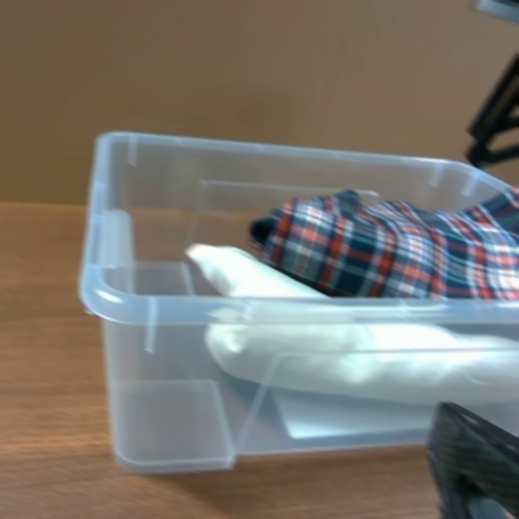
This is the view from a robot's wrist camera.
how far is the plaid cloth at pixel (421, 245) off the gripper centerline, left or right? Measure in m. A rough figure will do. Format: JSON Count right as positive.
{"right_m": 0.14}
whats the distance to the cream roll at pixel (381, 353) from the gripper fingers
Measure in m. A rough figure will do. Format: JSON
{"answer_m": 0.16}
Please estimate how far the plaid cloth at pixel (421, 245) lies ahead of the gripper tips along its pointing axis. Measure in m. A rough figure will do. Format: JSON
{"answer_m": 0.21}
